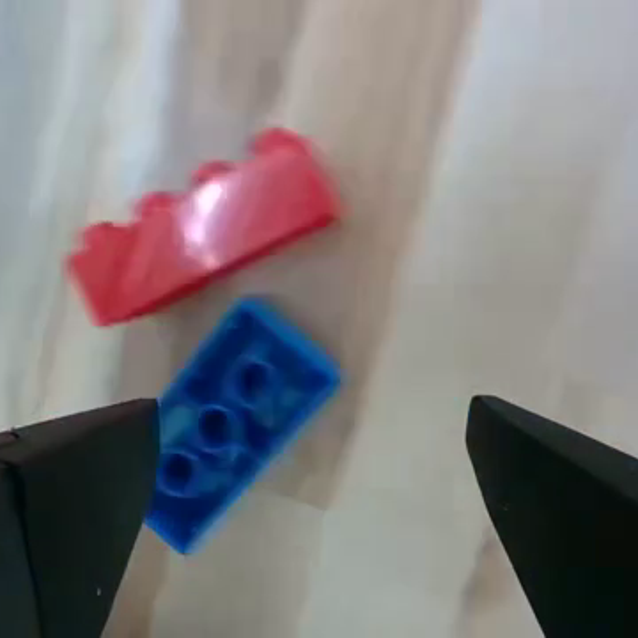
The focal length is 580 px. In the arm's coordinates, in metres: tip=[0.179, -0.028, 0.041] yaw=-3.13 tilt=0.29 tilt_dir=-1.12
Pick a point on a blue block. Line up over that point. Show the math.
Blue block: pixel (257, 380)
Where the gripper would land: (320, 384)
Error right in the image ≈ -0.016 m
Error up in the image ≈ 0.001 m
Image right, in the arm's axes = (cos(yaw), sin(yaw)) = (cos(-3.13), sin(-3.13)) = (-1.000, -0.012)
Image up, in the arm's axes = (-sin(yaw), cos(yaw)) = (0.012, -1.000)
Move = error right × image right + error up × image up = -0.016 × (-1.000, -0.012) + 0.001 × (0.012, -1.000) = (0.016, -0.001) m
Goal = tip + move = (0.179, -0.028) + (0.016, -0.001) = (0.195, -0.029) m
Length of the move = √(0.016² + (-0.001)²) = 0.016 m
Lined up before the move (within 0.02 m)? 0.016 < 0.02, so yes
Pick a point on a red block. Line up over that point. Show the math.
Red block: pixel (257, 202)
Where the gripper would land: (320, 384)
Error right in the image ≈ -0.014 m
Error up in the image ≈ 0.046 m
Image right, in the arm's axes = (cos(yaw), sin(yaw)) = (cos(-3.13), sin(-3.13)) = (-1.000, -0.012)
Image up, in the arm's axes = (-sin(yaw), cos(yaw)) = (0.012, -1.000)
Move = error right × image right + error up × image up = -0.014 × (-1.000, -0.012) + 0.046 × (0.012, -1.000) = (0.015, -0.046) m
Goal = tip + move = (0.179, -0.028) + (0.015, -0.046) = (0.194, -0.074) m
Length of the move = √(0.015² + (-0.046)²) = 0.048 m
Lined up before the move (within 0.02 m)? 0.048 ≥ 0.02, so no
